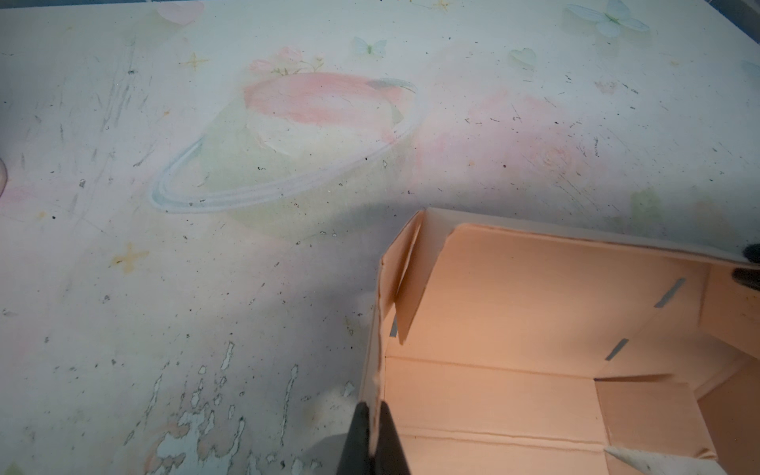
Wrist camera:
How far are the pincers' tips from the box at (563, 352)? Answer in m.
0.139
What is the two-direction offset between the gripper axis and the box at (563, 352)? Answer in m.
0.119 to the right; 0.037 down
